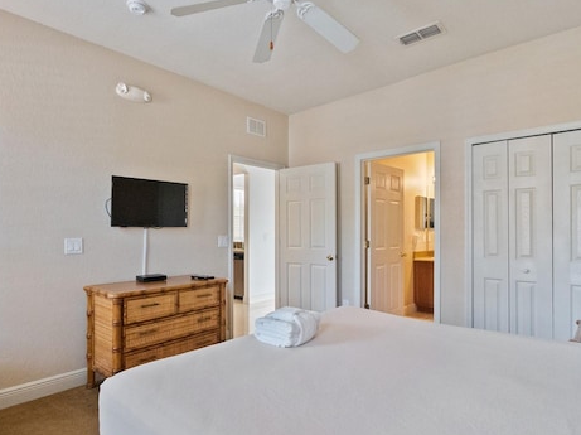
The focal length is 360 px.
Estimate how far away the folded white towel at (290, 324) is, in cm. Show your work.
Edge pixels: (254, 323), (317, 331)
Physical size ≈ 31.3 cm
Apparent size = √((317 − 254)² + (331 − 323)²) = 64 px
Distance from the camera = focal length × physical size / apparent size = 360 × 31.3 / 64 = 176.1 cm
